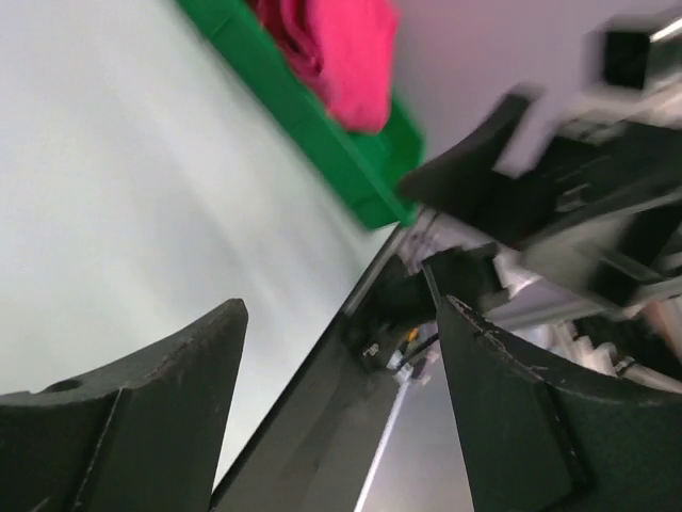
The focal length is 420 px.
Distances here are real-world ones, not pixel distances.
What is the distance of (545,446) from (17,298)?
0.877 feet

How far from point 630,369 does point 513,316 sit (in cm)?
74.5

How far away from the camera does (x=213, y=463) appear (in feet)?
0.38

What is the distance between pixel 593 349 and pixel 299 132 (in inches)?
49.74

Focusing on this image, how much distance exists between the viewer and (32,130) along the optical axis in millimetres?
265

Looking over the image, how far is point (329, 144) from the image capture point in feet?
1.57

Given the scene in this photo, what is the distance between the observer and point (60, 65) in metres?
0.29

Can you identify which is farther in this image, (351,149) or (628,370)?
(628,370)

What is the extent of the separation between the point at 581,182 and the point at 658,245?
0.06m

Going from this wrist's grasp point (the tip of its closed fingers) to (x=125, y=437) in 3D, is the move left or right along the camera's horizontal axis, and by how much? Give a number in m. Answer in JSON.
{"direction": "left", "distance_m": 0.035}

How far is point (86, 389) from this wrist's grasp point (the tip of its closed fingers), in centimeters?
8.9

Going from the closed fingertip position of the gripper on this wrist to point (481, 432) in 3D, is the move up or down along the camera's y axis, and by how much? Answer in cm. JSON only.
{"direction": "down", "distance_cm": 2.6}

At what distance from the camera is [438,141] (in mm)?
708

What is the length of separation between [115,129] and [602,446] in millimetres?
353

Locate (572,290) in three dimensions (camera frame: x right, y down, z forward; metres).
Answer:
(0.119, 0.016, 0.215)

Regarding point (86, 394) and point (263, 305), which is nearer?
point (86, 394)

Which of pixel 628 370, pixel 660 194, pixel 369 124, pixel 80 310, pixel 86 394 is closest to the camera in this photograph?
pixel 86 394

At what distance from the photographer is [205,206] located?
35.7 cm

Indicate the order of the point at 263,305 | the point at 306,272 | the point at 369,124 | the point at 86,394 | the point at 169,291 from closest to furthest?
the point at 86,394 → the point at 169,291 → the point at 263,305 → the point at 306,272 → the point at 369,124

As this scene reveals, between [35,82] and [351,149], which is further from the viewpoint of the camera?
[351,149]

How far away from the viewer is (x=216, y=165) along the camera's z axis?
1.259 feet

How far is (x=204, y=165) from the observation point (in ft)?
1.22

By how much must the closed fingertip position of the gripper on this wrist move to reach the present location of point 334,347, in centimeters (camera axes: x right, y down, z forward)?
(-0.9, 7.2, 27.5)

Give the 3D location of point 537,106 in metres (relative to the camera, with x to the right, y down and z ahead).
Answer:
(0.294, -0.233, 0.630)

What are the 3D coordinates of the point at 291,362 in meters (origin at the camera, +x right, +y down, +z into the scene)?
(-0.048, 0.092, 0.375)

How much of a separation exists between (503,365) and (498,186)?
0.762 ft

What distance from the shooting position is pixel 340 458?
37.7 cm
